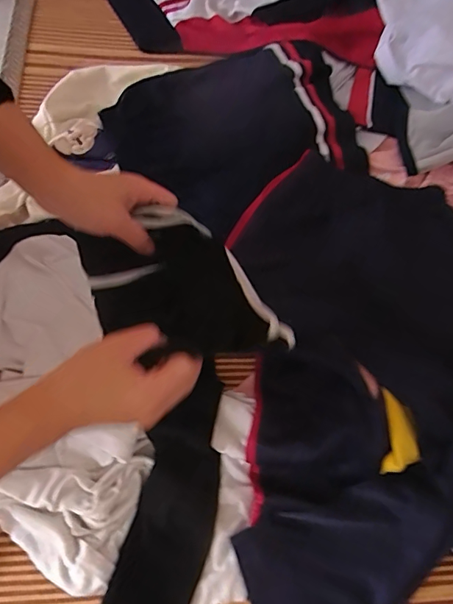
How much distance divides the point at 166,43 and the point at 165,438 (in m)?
0.650

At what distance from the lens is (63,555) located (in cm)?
51.6

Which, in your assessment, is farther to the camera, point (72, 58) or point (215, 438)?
point (72, 58)

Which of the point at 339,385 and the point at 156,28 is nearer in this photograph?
the point at 339,385

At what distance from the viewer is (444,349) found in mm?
508

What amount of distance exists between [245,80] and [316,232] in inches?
12.81

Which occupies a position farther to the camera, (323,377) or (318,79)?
(318,79)

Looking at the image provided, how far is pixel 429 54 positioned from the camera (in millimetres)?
620

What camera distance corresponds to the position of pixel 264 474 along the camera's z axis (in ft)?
1.689

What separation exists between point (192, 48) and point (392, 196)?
17.35 inches

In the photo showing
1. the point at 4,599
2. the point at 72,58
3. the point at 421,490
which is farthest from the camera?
the point at 72,58

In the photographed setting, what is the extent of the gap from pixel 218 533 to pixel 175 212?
361 millimetres

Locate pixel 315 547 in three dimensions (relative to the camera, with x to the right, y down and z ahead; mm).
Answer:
(103, 271, 498)

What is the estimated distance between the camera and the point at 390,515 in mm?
484

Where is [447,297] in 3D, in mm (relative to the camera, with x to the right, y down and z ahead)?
(280, -6, 520)

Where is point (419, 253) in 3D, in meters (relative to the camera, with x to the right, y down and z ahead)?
(0.252, -0.064, 0.537)

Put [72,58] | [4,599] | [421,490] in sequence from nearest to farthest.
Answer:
[421,490] → [4,599] → [72,58]

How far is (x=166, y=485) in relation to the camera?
533 mm

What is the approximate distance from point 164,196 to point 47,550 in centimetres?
40.2

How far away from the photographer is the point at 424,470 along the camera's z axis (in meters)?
0.492

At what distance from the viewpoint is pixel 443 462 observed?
493 millimetres

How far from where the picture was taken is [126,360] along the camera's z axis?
353 mm

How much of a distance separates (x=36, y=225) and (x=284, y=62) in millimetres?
453
